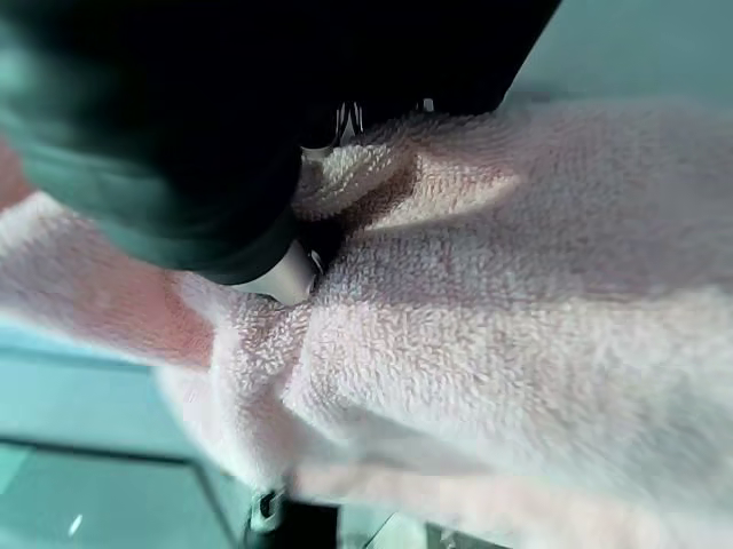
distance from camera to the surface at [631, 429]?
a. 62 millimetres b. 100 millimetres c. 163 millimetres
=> b
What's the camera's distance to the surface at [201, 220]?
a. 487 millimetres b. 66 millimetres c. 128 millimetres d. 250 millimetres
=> b
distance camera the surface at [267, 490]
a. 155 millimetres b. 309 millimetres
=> a
